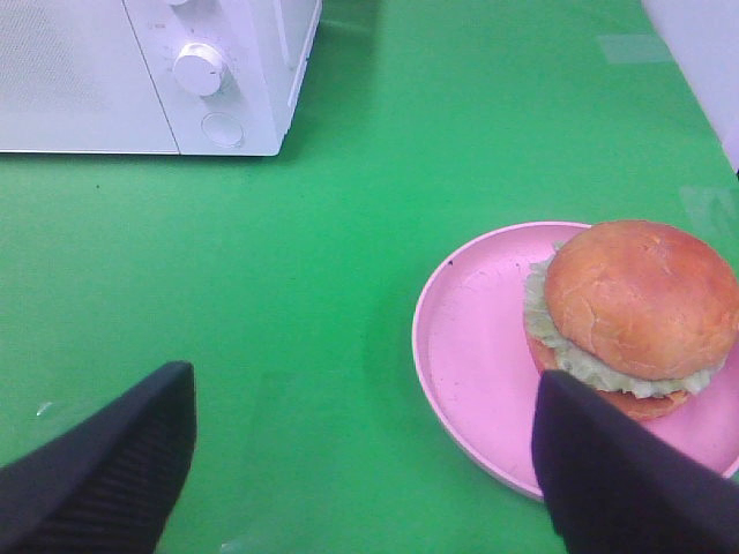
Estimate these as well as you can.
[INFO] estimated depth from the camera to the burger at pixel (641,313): 0.304 meters.
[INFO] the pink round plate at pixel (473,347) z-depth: 0.397 meters.
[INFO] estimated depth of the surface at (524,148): 0.533 meters.
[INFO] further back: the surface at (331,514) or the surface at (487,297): The surface at (487,297).
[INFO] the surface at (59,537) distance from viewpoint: 0.065 meters.
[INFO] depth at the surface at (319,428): 0.369 meters.
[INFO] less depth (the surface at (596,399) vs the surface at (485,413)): The surface at (596,399).
